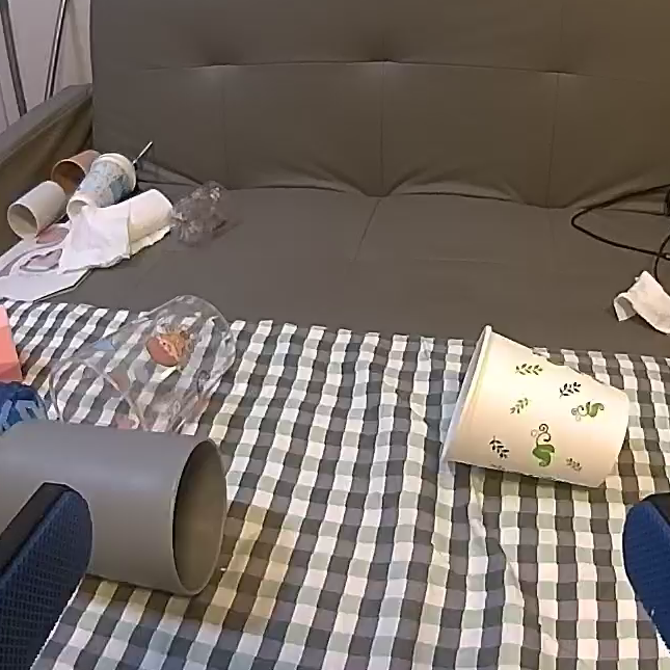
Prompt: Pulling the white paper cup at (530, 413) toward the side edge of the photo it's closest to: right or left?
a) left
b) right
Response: b) right

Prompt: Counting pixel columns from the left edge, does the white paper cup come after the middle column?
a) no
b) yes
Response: b) yes

